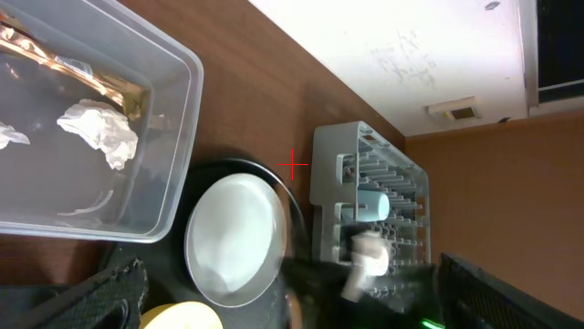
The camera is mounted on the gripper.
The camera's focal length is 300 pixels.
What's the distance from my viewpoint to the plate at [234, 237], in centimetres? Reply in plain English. Looks like 44 cm.
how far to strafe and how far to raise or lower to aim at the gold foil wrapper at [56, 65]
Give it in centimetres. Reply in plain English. It needs 20 cm to the left and 4 cm up.
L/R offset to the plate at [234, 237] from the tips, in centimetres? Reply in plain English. Close to 9 cm to the left.
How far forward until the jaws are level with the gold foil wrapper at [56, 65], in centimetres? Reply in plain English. About 19 cm, forward only.
